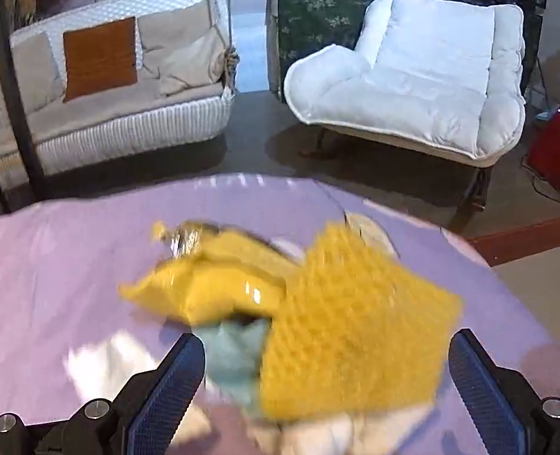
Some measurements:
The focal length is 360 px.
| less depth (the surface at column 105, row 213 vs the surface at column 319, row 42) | The surface at column 105, row 213 |
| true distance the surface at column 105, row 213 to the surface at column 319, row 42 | 6.1 ft |
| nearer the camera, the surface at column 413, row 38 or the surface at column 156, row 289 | The surface at column 156, row 289 |
